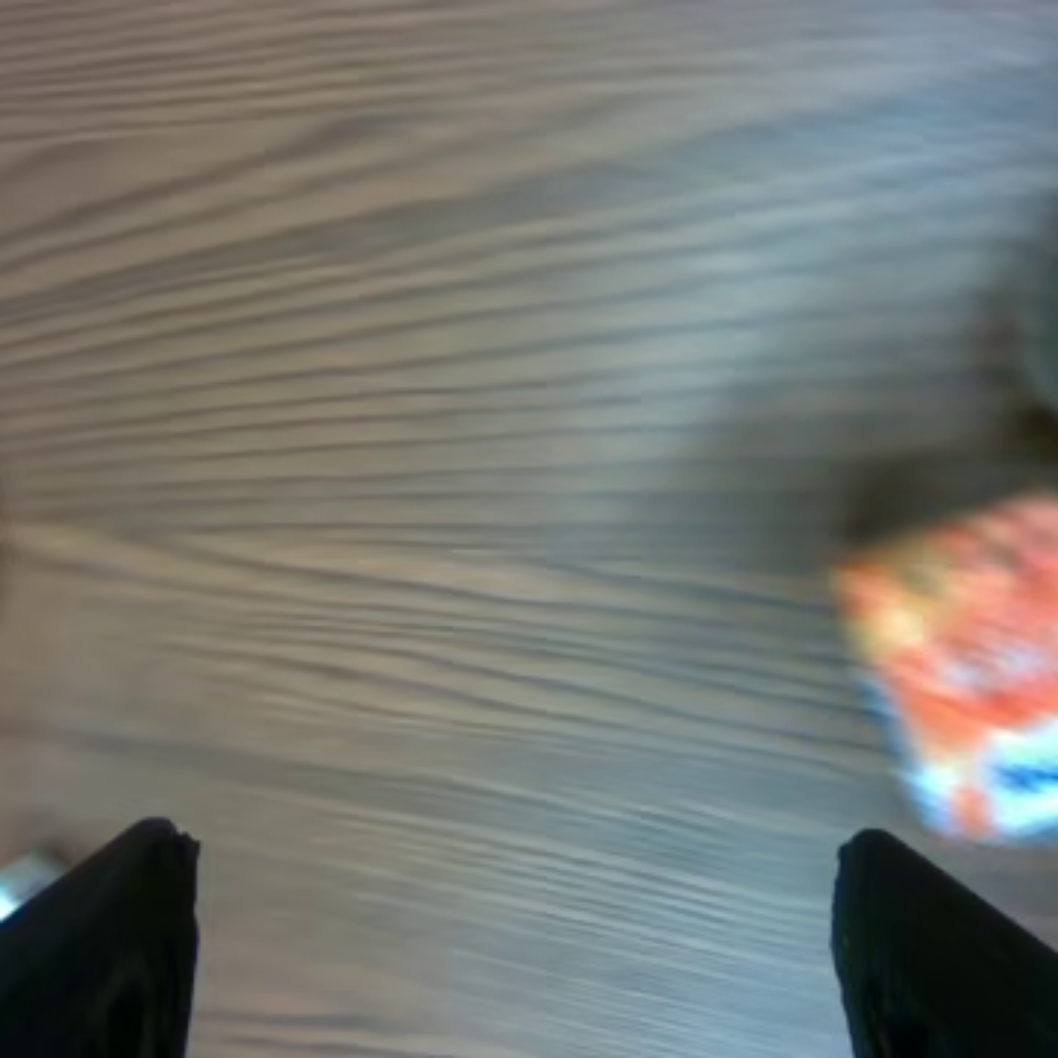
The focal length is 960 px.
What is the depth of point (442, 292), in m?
0.257
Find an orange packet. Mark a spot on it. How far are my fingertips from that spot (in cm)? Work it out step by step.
Where the fingertips would meet: pixel (536, 874), depth ≈ 9.5 cm
Orange packet: pixel (994, 636), depth ≈ 20.5 cm
Ahead = object depth - fingertip depth = 20.5 - 9.5 = 11.0 cm
Right of the fingertips ≈ 9.9 cm
Down from the fingertips ≈ -1.1 cm
Straight-line distance = √(ahead² + right² + down²) = √(11.0² + 9.9² + (-1.1)²) = 14.8 cm
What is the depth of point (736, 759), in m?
0.258
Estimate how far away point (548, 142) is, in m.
0.240
